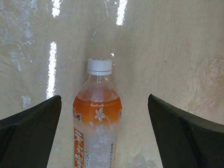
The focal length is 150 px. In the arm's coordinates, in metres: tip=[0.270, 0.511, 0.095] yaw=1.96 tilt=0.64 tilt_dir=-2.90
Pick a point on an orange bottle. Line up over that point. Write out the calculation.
Orange bottle: pixel (96, 130)
Spot straight below the gripper: (101, 88)
Gap right in the image ~ -0.007 m
Gap up in the image ~ -0.046 m
Image right, in the arm's axes = (cos(yaw), sin(yaw)) = (cos(1.96), sin(1.96)) = (-0.379, 0.925)
Image up, in the arm's axes = (-sin(yaw), cos(yaw)) = (-0.925, -0.379)
Move = gap right * image right + gap up * image up = -0.007 * (-0.379, 0.925) + (-0.046) * (-0.925, -0.379) = (0.045, 0.011) m
Goal = tip + move = (0.270, 0.511) + (0.045, 0.011) = (0.315, 0.522) m
Length of the move = sqrt(0.045**2 + 0.011**2) = 0.046 m
Lined up before the move (within 0.02 m)? 0.046 >= 0.02, so no
